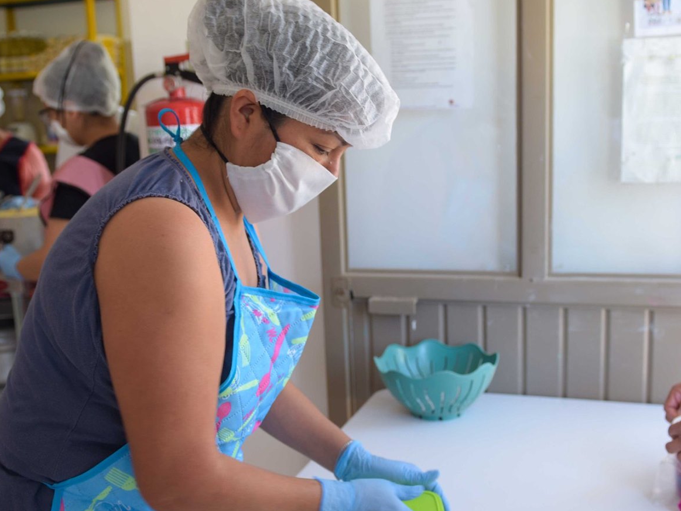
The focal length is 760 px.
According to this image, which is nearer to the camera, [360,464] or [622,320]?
[360,464]

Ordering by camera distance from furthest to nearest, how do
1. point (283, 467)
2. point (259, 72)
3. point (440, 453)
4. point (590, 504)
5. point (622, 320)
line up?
point (283, 467)
point (622, 320)
point (440, 453)
point (590, 504)
point (259, 72)

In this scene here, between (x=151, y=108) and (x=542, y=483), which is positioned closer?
(x=542, y=483)

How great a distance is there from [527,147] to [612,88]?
0.23 metres

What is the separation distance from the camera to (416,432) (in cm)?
162

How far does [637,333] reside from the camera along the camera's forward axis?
5.81 ft

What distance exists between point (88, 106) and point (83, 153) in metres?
0.26

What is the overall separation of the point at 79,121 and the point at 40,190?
4.28 ft

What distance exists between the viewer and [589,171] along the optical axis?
1792 mm

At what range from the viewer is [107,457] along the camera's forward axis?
1.01 meters

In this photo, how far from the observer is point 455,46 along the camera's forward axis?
71.5 inches

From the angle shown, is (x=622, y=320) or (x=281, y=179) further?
(x=622, y=320)

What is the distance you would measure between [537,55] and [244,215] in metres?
0.92

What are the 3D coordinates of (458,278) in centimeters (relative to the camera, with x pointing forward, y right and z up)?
(188, 29, -6)

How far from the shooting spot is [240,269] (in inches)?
44.3

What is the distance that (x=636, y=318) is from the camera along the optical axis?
1.77m

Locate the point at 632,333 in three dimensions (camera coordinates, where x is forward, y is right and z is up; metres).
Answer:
(1.78, 0.69, -0.18)

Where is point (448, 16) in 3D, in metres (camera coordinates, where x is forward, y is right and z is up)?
(1.81, 0.26, 0.57)

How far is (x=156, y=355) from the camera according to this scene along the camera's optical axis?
34.3 inches

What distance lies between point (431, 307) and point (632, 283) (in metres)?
0.49

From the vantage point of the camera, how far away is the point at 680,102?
168 centimetres

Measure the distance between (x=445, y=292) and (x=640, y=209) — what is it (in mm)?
503

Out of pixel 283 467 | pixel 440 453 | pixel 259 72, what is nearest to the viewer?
pixel 259 72
